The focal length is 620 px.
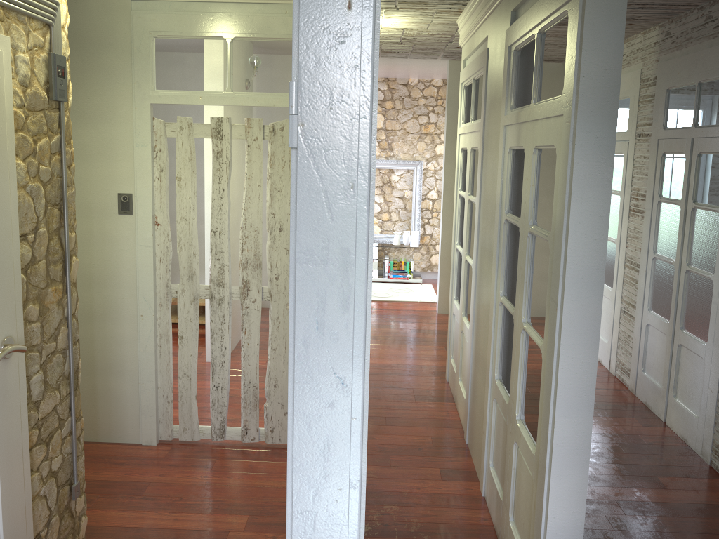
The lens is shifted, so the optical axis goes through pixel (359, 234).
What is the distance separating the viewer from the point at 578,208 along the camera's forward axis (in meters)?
2.15

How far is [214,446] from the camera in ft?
13.3

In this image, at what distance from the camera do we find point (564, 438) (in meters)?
2.26

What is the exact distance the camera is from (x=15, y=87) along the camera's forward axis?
220 cm

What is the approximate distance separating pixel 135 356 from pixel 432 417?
2.14m

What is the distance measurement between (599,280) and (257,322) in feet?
7.73

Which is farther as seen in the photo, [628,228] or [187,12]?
[628,228]

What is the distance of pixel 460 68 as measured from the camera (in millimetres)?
7136

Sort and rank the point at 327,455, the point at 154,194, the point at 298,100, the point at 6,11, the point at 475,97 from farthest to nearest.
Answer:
the point at 475,97, the point at 154,194, the point at 6,11, the point at 327,455, the point at 298,100

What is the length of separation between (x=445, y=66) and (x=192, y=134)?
470 centimetres

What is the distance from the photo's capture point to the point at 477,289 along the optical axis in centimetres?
396

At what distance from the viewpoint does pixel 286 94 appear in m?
3.72

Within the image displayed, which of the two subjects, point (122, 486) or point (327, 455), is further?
point (122, 486)

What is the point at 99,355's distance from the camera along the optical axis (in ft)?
13.1

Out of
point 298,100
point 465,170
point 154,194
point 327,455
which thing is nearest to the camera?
point 298,100

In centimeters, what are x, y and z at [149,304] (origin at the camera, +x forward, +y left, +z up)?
(391, 132, -44)

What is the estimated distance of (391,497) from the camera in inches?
138

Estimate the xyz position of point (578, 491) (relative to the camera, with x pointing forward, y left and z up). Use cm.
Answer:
(229, -81, -95)

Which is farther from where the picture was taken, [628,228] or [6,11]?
[628,228]

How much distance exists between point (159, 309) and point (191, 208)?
69 cm

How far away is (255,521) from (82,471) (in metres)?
0.94

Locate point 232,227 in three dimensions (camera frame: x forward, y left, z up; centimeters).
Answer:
(577, 118, 7)

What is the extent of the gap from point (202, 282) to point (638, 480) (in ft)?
17.4
